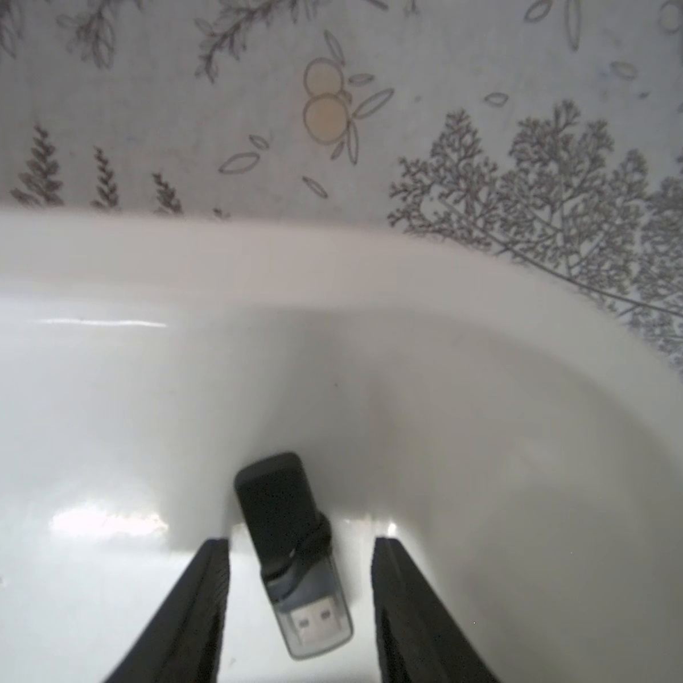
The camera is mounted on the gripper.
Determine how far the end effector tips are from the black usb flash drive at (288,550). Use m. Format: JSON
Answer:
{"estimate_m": 0.004}
